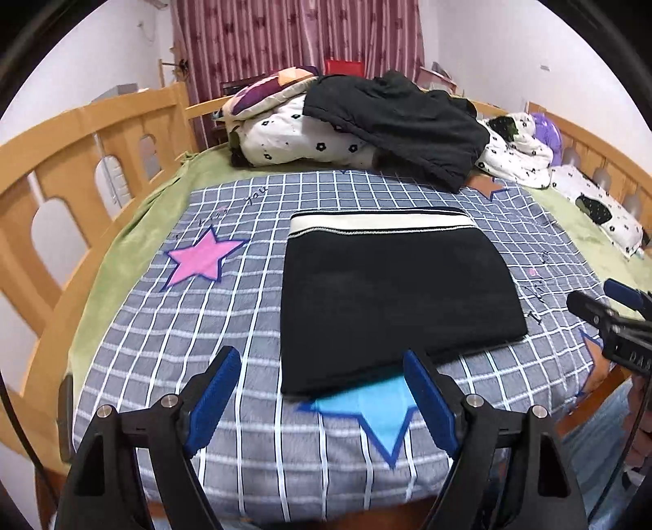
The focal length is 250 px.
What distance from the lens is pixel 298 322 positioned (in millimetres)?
276

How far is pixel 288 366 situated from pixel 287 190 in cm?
45.6

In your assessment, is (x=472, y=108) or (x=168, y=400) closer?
(x=168, y=400)

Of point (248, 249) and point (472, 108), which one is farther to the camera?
point (472, 108)

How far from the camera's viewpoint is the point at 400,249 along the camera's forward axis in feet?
1.106

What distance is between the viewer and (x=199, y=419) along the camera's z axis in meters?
0.065

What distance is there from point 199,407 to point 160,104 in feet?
3.454

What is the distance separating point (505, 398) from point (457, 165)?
21.87 inches

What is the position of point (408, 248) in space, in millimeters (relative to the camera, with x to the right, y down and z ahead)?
(122, -48, 338)

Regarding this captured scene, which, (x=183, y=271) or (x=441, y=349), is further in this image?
(x=183, y=271)

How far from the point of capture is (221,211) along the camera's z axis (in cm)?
53.5

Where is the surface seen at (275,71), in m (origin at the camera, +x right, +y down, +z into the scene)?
(-0.419, -1.886, 1.624)

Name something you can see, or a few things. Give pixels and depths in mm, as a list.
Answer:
- dark garment (399, 118): 521 mm
- grey checked blanket (171, 326): 306 mm
- cream waistband (383, 223): 369 mm

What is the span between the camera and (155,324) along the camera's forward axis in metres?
0.306

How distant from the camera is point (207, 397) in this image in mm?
74

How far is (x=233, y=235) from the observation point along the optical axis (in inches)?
18.13

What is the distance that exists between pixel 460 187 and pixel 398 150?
189mm

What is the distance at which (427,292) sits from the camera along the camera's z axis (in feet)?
0.941
